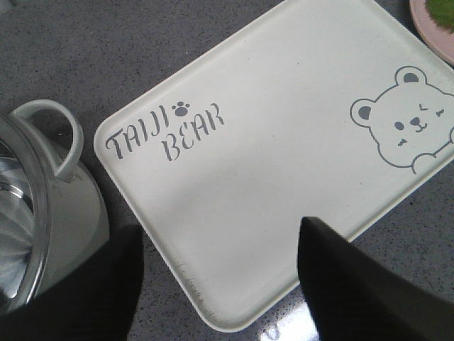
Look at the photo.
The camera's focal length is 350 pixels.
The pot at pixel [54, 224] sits 253 millimetres from the camera.
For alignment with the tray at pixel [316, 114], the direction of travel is right.
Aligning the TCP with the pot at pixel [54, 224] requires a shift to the left.
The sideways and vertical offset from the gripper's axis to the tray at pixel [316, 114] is 115 millimetres right and 31 millimetres down.
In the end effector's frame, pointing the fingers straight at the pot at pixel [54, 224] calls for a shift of 116 millimetres left and 66 millimetres down.
